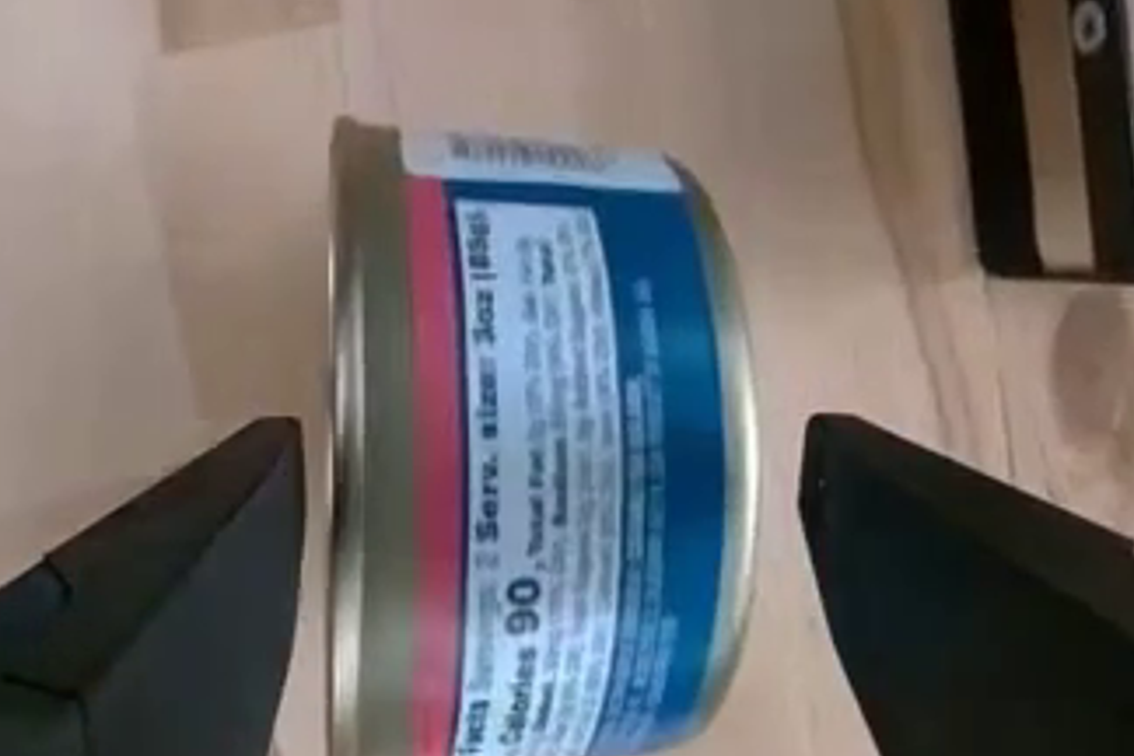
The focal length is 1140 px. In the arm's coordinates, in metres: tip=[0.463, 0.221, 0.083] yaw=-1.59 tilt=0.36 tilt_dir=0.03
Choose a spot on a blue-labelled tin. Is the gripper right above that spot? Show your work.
Blue-labelled tin: at (540, 449)
Going straight down, the gripper lands at: (567, 461)
Gap right in the image ≈ -0.003 m
Gap up in the image ≈ 0.001 m
Image right, in the arm's axes = (cos(yaw), sin(yaw)) = (cos(-1.59), sin(-1.59)) = (-0.019, -1.000)
Image up, in the arm's axes = (-sin(yaw), cos(yaw)) = (1.000, -0.019)
Move = gap right × image right + gap up × image up = -0.003 × (-0.019, -1.000) + 0.001 × (1.000, -0.019) = (0.001, 0.003) m
New position = tip + move = (0.463, 0.221) + (0.001, 0.003) = (0.464, 0.224) m
Distance to move = √(0.001² + 0.003²) = 0.003 m
Lined up (within 0.02 m)? 0.003 < 0.02, so yes
